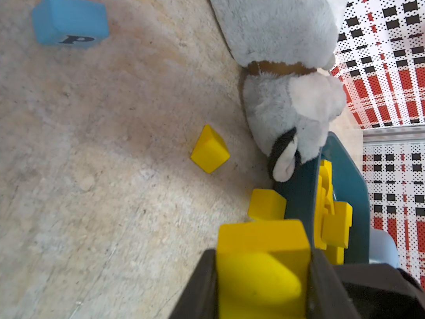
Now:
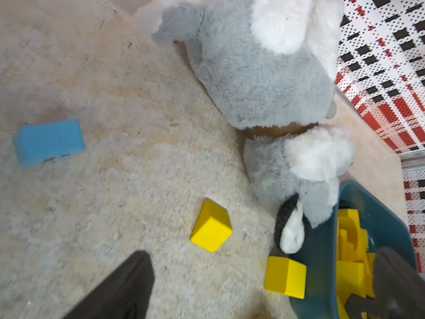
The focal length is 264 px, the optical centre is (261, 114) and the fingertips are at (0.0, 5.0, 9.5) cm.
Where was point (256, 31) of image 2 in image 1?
out of view
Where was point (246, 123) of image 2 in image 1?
[255, 56]
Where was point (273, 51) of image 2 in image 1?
out of view
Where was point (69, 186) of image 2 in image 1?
[84, 77]
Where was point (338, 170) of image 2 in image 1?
[330, 115]
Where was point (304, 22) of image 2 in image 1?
out of view
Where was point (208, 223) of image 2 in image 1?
[209, 144]
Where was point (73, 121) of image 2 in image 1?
[100, 5]
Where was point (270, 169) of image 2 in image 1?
[274, 102]
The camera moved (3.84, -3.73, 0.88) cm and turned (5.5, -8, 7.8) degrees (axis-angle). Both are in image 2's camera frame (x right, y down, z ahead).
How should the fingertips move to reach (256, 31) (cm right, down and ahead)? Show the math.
In image 1: out of view, so can't triangulate
Depth: about 21.2 cm
Right of the camera: about -0.4 cm
Down from the camera: about -6.2 cm
From the fingertips = (right, down, depth) - fingertips = (-0.4, -6.2, 21.2) - (0.0, 5.0, 9.5) = (-0.4, -11.2, 11.7) cm
Between the fingers? no
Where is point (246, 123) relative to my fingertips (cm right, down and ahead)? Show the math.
In image 1: (255, 56)
Lens distortion: small, but non-square pixels can throw off triangulation
Depth: about 25.2 cm
Right of the camera = (x - centre x) * depth / focal length = (246 - 261) * 25.2 / 264 = -1.4 cm
Down from the camera = (y - centre y) * depth / focal length = (123 - 114) * 25.2 / 264 = 0.9 cm
From the fingertips = (right, down, depth) - fingertips = (-1.4, 0.9, 25.2) - (0.0, 5.0, 9.5) = (-1.4, -4.1, 15.7) cm
Between the fingers? no
